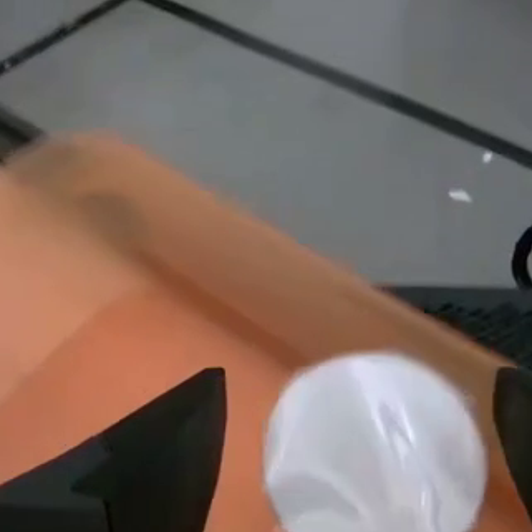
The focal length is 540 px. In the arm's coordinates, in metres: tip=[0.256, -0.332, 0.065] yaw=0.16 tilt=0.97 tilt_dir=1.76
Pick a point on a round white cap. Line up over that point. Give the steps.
Round white cap: pixel (375, 468)
Where the gripper would land: (357, 394)
Error right in the picture: about 0.003 m
Error up in the picture: about -0.016 m
Picture right, in the arm's axes = (cos(yaw), sin(yaw)) = (cos(0.16), sin(0.16)) = (0.987, 0.159)
Picture up, in the arm's axes = (-sin(yaw), cos(yaw)) = (-0.159, 0.987)
Move = error right * picture right + error up * picture up = 0.003 * (0.987, 0.159) + (-0.016) * (-0.159, 0.987) = (0.006, -0.015) m
New position = tip + move = (0.256, -0.332) + (0.006, -0.015) = (0.262, -0.347) m
Length of the move = sqrt(0.006^2 + (-0.015)^2) = 0.016 m
Lined up before the move (within 0.02 m)? 0.016 < 0.02, so yes
